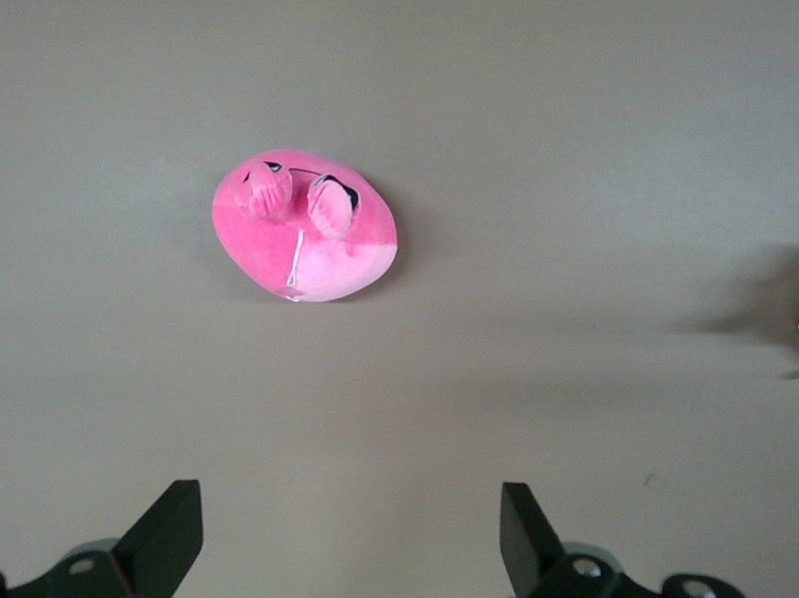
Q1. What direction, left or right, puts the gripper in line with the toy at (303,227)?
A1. left

